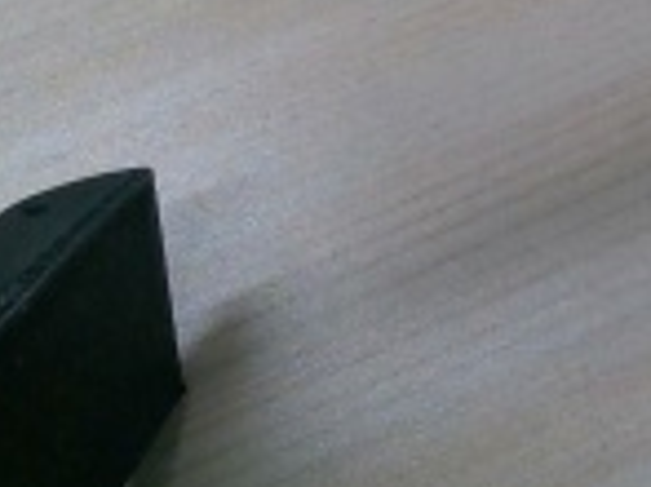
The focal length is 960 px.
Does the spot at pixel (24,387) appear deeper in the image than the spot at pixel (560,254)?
Nope.
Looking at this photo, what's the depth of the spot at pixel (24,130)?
About 12.1 centimetres.
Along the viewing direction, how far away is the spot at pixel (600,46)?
About 11.1 centimetres.
